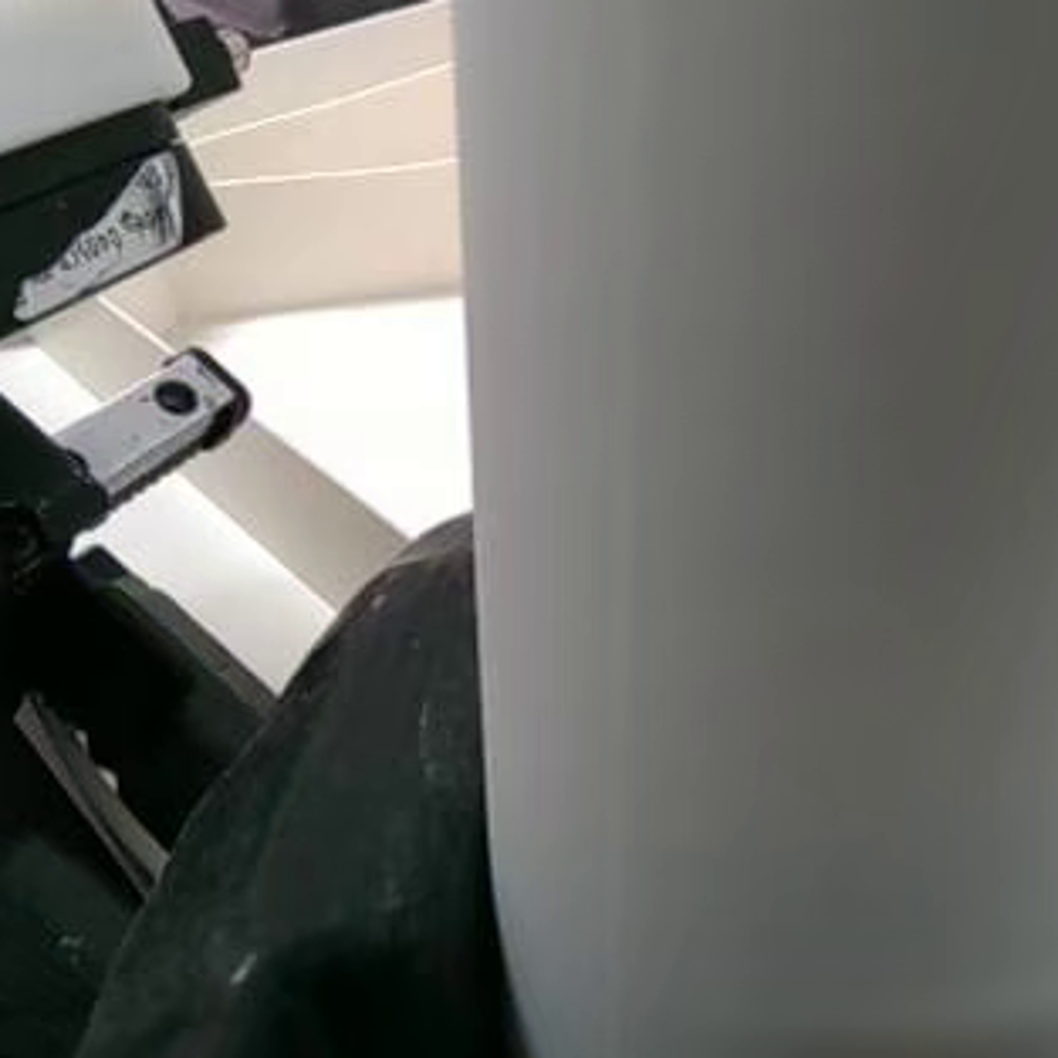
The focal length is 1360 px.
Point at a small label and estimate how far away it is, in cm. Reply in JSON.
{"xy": [143, 228], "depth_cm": 11.8}
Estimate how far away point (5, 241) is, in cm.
10.6
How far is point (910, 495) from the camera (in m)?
0.051
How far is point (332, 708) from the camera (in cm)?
6.4
